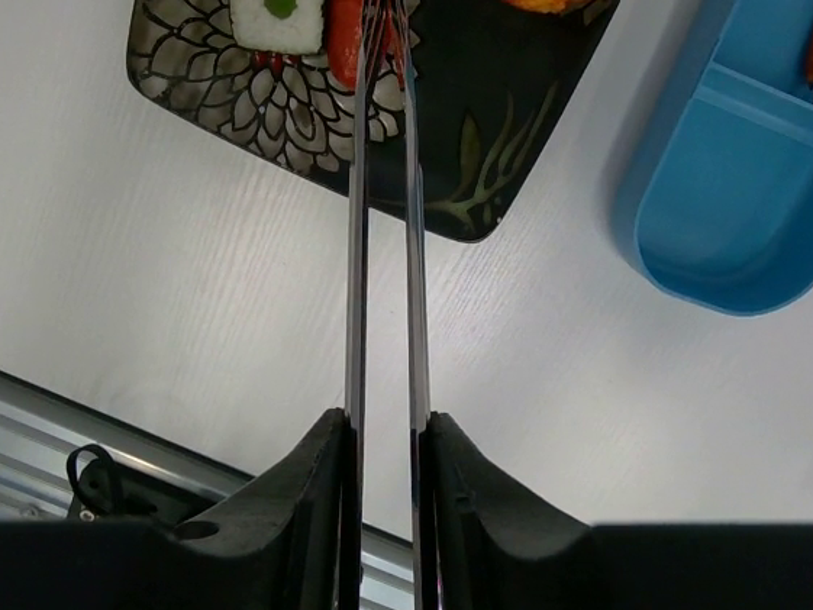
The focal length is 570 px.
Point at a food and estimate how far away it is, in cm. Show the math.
Position in the image: (267, 25)
Opposite edges: (232, 27), (322, 27)
Size in pixels = 322 − 232 = 90 px
Physical size ≈ 3.9 cm
Depth = focal length × physical size ÷ size in pixels = 570 × 3.9 ÷ 90 = 24.7 cm
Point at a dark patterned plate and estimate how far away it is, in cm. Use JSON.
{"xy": [499, 65], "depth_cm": 26.5}
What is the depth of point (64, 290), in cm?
32.5
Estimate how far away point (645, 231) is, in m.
0.302
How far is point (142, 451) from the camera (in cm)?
36.4
